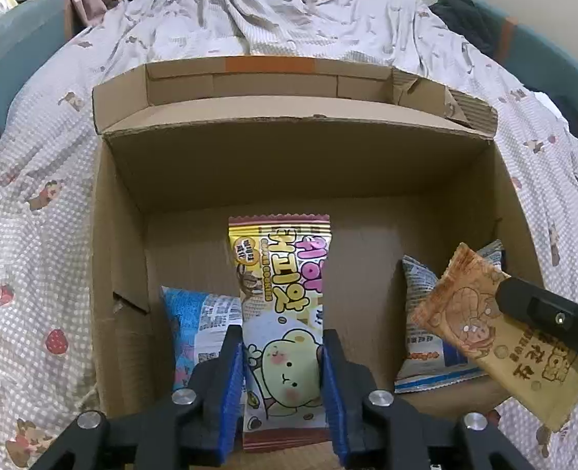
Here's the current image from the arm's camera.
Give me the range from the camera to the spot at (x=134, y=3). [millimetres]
705
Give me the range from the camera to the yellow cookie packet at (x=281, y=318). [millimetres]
104
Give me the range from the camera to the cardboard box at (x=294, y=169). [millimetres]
219
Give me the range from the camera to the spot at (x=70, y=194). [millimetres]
282
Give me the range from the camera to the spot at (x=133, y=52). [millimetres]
501
